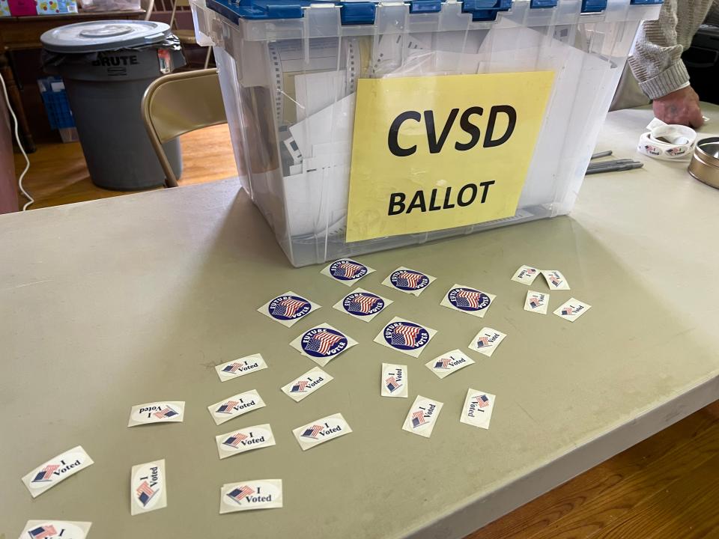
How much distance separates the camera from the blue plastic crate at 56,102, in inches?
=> It's about 128.4 inches away.
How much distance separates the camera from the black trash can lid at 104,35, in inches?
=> It's about 101.3 inches away.
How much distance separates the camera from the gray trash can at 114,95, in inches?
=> It's about 103.7 inches away.
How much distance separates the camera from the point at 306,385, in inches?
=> It's about 42.8 inches away.
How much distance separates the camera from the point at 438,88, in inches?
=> It's about 46.1 inches away.
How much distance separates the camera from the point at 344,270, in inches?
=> It's about 48.5 inches away.
